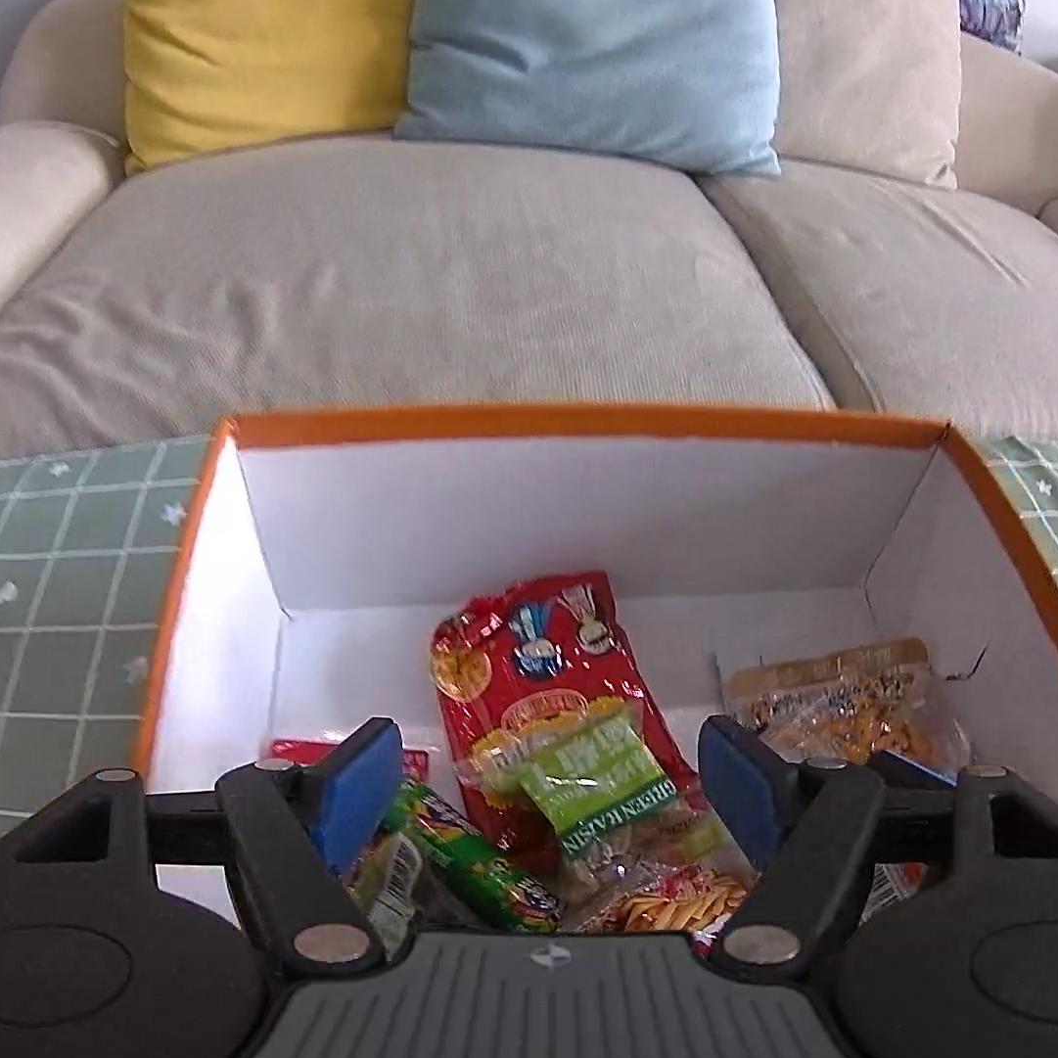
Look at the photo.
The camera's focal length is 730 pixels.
Which is the more distant of the orange-rimmed white box at pixel <755, 537> and the green snack packet at pixel <592, 781>?

The orange-rimmed white box

What gripper opening do I need for the green snack packet at pixel <592, 781>?

0.039m

distance from camera to the red snack bag at pixel <522, 662>?

0.283m

